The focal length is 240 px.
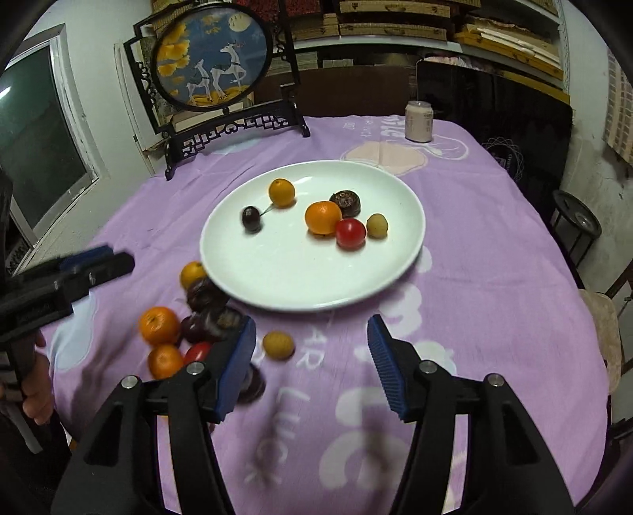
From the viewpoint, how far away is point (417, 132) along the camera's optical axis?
45.2 cm

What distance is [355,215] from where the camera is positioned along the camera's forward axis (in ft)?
0.961

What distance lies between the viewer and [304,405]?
0.163 metres

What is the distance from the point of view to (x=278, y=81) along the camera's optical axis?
102.9 cm

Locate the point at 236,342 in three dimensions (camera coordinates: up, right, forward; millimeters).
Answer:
(-35, -32, 94)

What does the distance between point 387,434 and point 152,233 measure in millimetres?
421

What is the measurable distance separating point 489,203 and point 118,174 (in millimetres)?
1662

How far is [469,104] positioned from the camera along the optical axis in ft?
6.435

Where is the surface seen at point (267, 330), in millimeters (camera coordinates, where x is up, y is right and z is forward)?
(-65, -42, 211)

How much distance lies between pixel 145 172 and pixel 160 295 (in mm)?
1458

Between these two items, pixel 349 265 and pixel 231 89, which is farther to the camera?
pixel 231 89

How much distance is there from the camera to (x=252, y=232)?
0.990 ft

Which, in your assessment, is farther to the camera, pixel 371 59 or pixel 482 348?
pixel 371 59

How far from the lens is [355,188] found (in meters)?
0.332

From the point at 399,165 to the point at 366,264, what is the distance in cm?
24.0

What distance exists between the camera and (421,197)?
31.3 cm

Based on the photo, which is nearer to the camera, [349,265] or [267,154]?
[349,265]

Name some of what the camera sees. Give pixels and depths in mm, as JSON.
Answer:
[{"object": "purple cloth", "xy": [494, 277], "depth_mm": 205}, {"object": "white plate", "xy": [245, 284], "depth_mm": 241}, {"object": "cherry", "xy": [251, 218], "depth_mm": 284}, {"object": "red tomato", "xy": [350, 233], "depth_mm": 244}]
